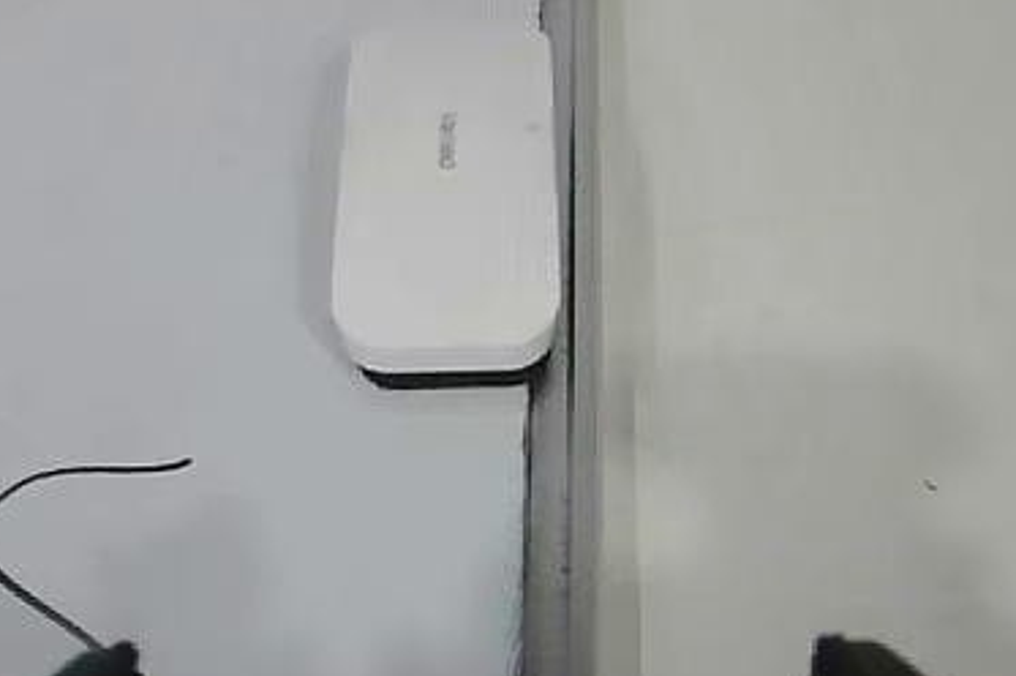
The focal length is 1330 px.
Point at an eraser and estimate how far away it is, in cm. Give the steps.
Pixel: (448, 203)
Endpoints: (335, 199), (555, 190)
Span in the image = sqrt((555 - 335)^2 + (199 - 190)^2) = 220 px
True span: about 6.1 cm
Distance from the camera = focal length * true span / span in the image = 1330 * 6.1 / 220 = 36.9 cm
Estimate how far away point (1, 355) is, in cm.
37.4
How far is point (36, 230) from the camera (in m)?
0.401
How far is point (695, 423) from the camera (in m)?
0.366
